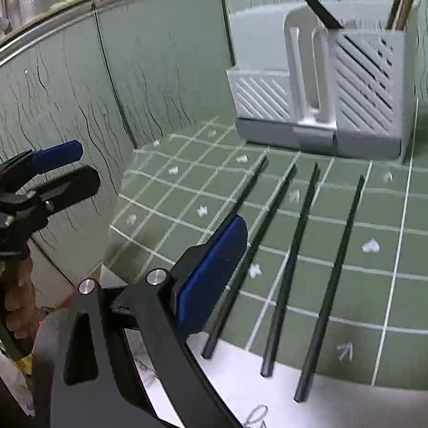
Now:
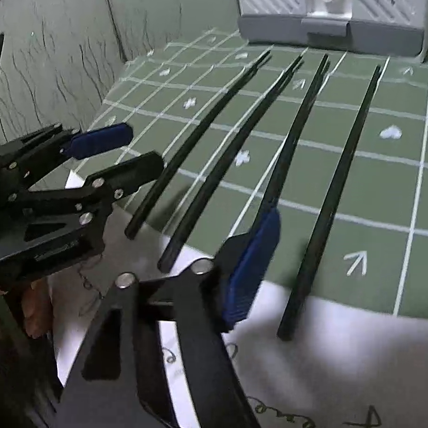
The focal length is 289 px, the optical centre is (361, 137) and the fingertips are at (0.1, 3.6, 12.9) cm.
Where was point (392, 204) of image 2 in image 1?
[371, 308]
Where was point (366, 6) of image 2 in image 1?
[349, 118]
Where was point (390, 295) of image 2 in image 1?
[369, 373]
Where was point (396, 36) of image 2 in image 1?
[377, 145]
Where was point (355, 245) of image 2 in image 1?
[343, 339]
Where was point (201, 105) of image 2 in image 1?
[213, 214]
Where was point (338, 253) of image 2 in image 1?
[332, 344]
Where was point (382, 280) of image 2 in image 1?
[363, 363]
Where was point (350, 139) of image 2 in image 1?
[339, 253]
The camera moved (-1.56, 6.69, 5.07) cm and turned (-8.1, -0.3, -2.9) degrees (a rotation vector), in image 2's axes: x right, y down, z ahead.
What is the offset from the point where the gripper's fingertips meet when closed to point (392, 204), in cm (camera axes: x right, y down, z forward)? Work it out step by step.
Match in image 1: (371, 308)
Lens distortion: too large to triangulate
Depth by eye ≈ 16.5 cm
Right of the camera = (x - centre x) × depth / focal length = (392 - 361) × 16.5 / 289 = 1.8 cm
Down from the camera = (y - centre y) × depth / focal length = (204 - 137) × 16.5 / 289 = 3.8 cm
Offset = (right, down, depth) - fingertips = (1.8, 3.8, 16.5) - (0.1, 3.6, 12.9) = (1.7, 0.2, 3.6) cm
Between the fingers? no
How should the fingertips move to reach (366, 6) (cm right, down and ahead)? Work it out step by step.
Match in image 1: (349, 118)
Lens distortion: too large to triangulate
Depth by eye ≈ 27.8 cm
Right of the camera ≈ 0.5 cm
Down from the camera ≈ -13.6 cm
Offset = (right, down, depth) - fingertips = (0.5, -13.6, 27.8) - (0.1, 3.6, 12.9) = (0.4, -17.2, 14.9) cm
Between the fingers? no
